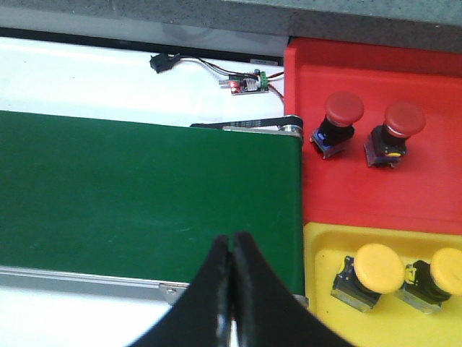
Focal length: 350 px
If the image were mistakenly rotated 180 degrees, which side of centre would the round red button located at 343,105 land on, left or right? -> left
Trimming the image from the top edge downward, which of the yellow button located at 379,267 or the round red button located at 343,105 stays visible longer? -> the yellow button
